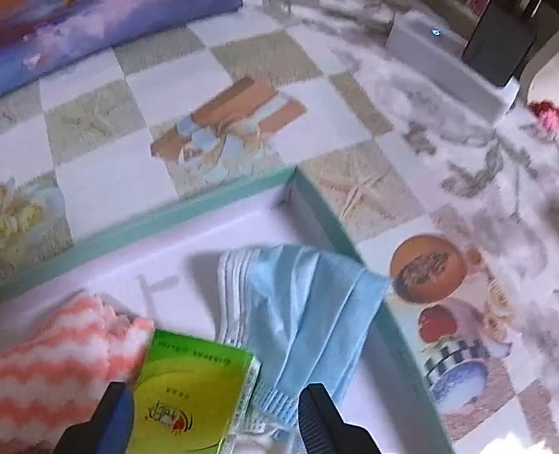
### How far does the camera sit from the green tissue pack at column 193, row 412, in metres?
0.14 metres

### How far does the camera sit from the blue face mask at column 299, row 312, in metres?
0.16 metres

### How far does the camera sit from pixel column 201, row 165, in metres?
0.23 metres

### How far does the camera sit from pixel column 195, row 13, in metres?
0.30 metres

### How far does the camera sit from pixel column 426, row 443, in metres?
0.16 metres

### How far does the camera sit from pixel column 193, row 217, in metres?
0.19 metres

